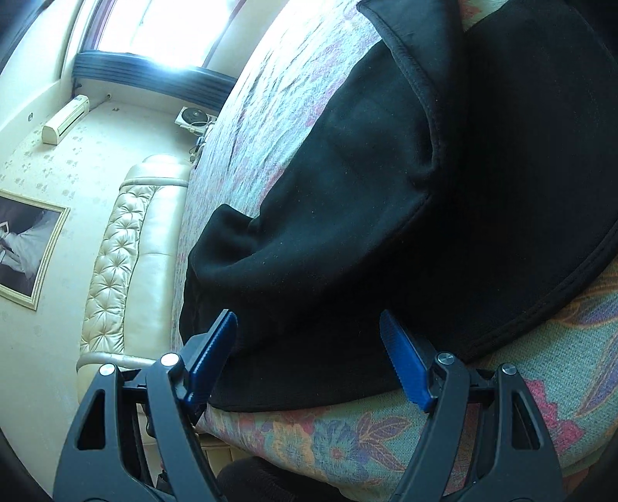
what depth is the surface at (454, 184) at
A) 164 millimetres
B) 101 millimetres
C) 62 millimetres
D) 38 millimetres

B)

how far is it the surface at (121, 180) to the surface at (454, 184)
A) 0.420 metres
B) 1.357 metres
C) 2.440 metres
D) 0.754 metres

C)

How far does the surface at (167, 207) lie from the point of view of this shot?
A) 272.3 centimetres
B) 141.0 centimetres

B)

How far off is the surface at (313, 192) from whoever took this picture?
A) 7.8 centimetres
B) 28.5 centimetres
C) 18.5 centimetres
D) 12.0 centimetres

C)

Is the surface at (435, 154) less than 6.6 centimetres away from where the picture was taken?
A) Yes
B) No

B)

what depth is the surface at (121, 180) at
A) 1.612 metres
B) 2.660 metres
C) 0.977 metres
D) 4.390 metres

A)

